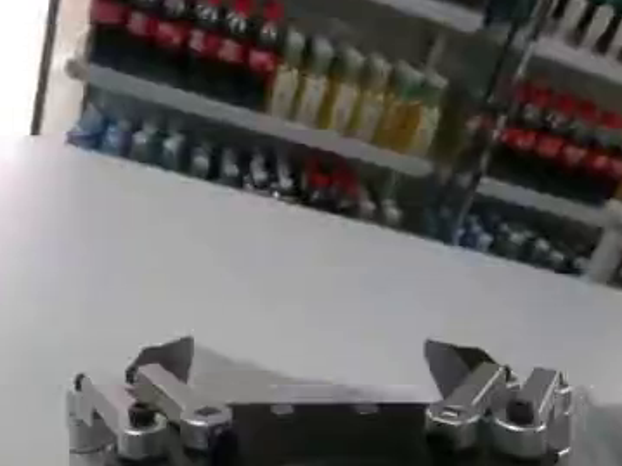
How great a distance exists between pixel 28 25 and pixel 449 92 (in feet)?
4.394

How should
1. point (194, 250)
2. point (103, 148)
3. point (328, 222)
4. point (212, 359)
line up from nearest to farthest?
point (212, 359)
point (194, 250)
point (328, 222)
point (103, 148)

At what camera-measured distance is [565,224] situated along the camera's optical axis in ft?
5.635

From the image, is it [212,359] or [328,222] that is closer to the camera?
[212,359]

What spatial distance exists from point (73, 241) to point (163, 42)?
962mm

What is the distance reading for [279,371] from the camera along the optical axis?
349 millimetres

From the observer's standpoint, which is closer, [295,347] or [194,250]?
[295,347]

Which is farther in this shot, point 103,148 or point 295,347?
point 103,148

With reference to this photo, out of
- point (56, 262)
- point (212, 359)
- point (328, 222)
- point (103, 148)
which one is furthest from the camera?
point (103, 148)

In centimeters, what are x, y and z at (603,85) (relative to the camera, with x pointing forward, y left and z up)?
(177.2, -89.0, 45.0)

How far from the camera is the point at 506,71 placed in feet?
4.077

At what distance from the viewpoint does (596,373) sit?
19.41 inches

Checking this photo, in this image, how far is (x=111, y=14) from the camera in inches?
48.14

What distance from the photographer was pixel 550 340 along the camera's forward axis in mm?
523

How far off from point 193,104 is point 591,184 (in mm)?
1056

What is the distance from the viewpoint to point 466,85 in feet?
4.397

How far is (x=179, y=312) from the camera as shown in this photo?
0.371 m

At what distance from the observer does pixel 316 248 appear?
539 mm

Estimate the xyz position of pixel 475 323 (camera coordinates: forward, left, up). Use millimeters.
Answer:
(506, -141, -77)

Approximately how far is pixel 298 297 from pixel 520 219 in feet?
4.537

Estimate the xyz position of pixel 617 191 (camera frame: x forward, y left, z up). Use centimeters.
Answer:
(155.7, -81.1, 11.2)

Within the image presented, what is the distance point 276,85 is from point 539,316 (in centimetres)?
92.0

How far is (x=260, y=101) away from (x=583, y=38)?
0.807 meters
